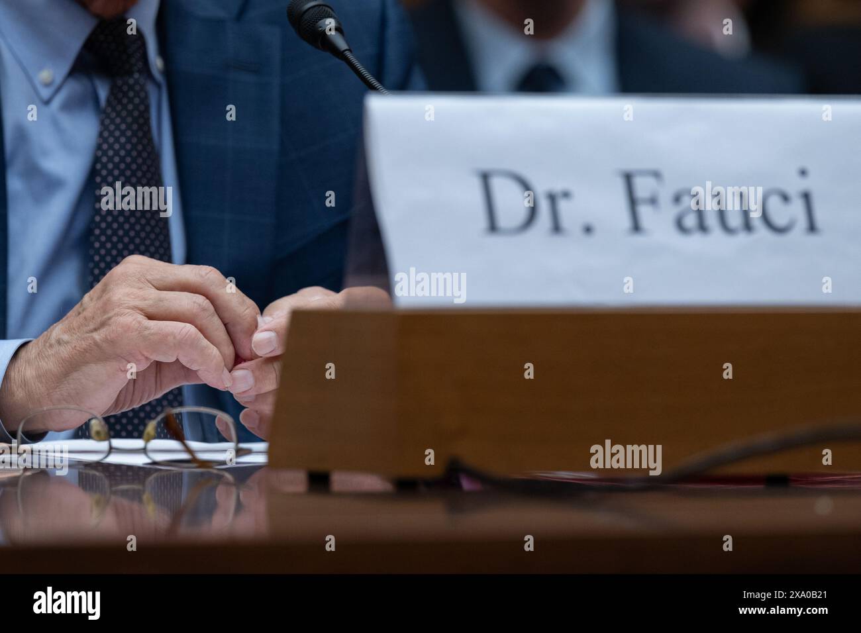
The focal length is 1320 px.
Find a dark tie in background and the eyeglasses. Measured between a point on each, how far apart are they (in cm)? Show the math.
Dark tie in background: pixel (126, 168), depth ≈ 97.3 cm
Eyeglasses: pixel (153, 436), depth ≈ 72.2 cm
Gap across the image ≈ 18.9 cm
Depth gap = 97.3 - 72.2 = 25.1 cm
Distance = √(gap across the image² + depth gap²) = √(18.9² + 25.1²) = 31.4 cm
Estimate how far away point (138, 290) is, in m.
0.774
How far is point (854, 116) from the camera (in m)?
0.564
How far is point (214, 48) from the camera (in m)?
1.110
